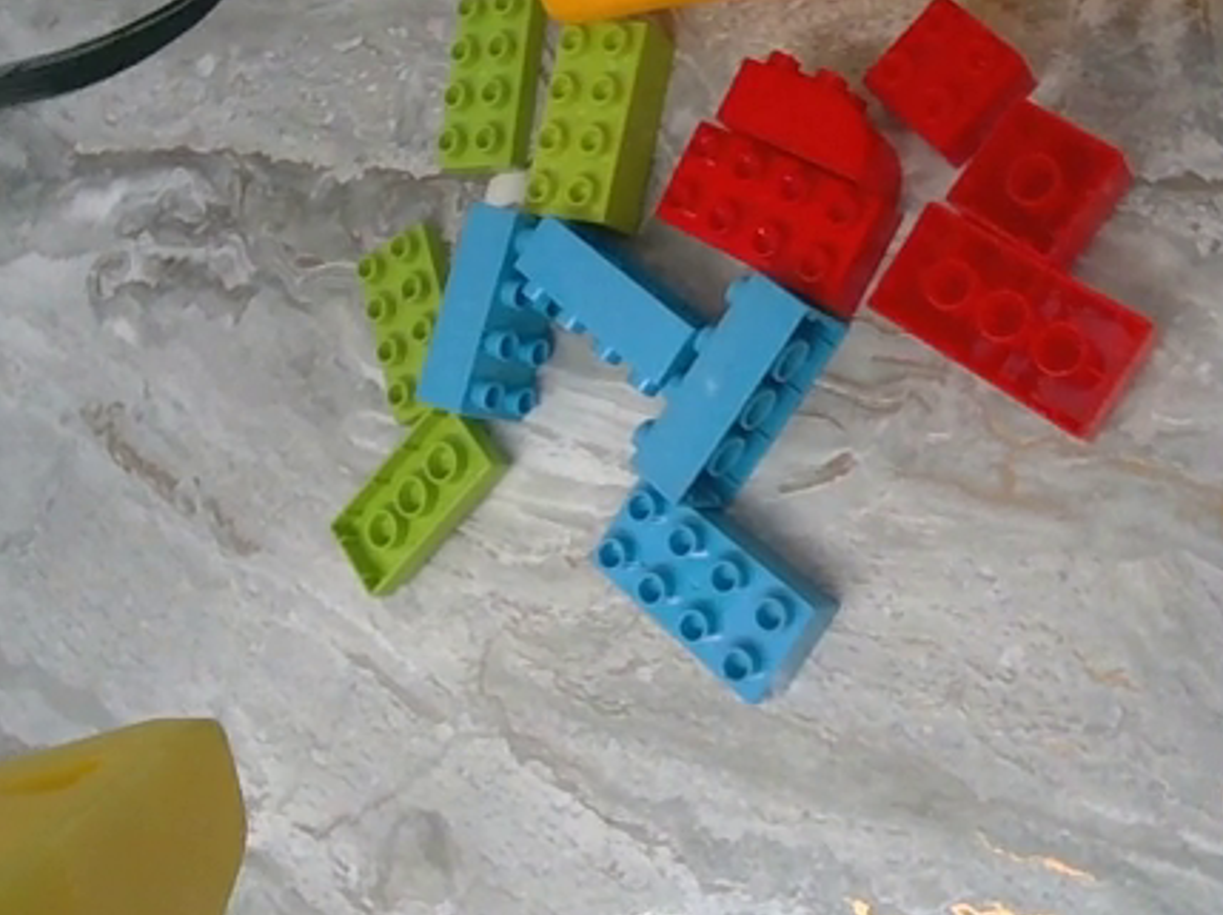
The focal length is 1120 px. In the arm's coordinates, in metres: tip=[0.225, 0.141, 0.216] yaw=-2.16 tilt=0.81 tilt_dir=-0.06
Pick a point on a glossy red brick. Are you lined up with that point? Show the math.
Glossy red brick: pixel (1056, 346)
Going straight down, the gripper lands at: (1127, 649)
Offset right in the image ≈ -0.006 m
Offset up in the image ≈ 0.070 m
Image right, in the arm's axes = (cos(yaw), sin(yaw)) = (cos(-2.16), sin(-2.16)) = (-0.556, -0.831)
Image up, in the arm's axes = (-sin(yaw), cos(yaw)) = (0.831, -0.556)
Move = offset right × image right + offset up × image up = -0.006 × (-0.556, -0.831) + 0.070 × (0.831, -0.556) = (0.062, -0.034) m
New position = tip + move = (0.225, 0.141) + (0.062, -0.034) = (0.287, 0.107) m
Length of the move = √(0.062² + (-0.034)²) = 0.071 m
Lined up (within 0.02 m)? 0.071 ≥ 0.02, so no
